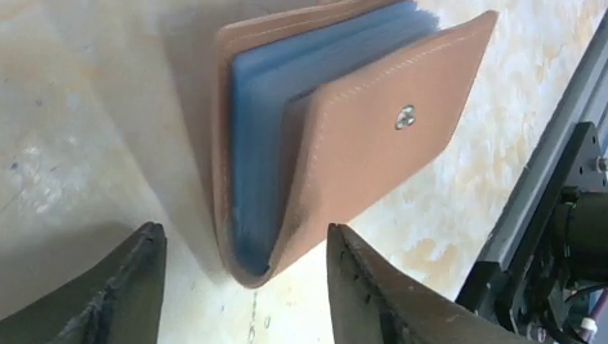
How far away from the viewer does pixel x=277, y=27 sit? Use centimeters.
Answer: Somewhere near 15.3 centimeters.
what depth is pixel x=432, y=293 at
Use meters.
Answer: About 0.102 meters from the camera.
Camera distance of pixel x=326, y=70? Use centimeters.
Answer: Roughly 15.2 centimeters.
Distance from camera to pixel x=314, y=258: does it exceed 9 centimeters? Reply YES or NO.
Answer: YES.
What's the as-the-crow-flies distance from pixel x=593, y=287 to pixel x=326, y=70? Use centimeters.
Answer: That's roughly 30.6 centimeters.
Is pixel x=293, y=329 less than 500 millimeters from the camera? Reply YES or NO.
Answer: YES.
